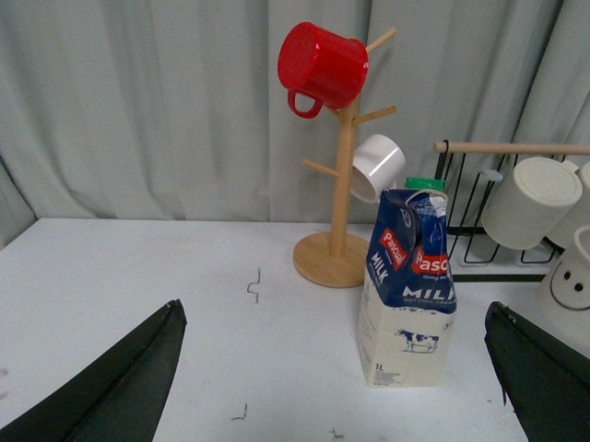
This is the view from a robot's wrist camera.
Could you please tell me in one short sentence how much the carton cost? I'm afraid I can't tell its price from the photo.
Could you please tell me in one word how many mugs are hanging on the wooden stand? Two
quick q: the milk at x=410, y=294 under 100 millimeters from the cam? no
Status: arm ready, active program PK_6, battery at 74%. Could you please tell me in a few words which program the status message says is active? Program PK_6
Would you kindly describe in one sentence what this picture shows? A milk carton stands on a white surface between two dark gripper fingers, with mugs on a wooden stand, a rack and white dishware behind it, in front of a grey curtain.
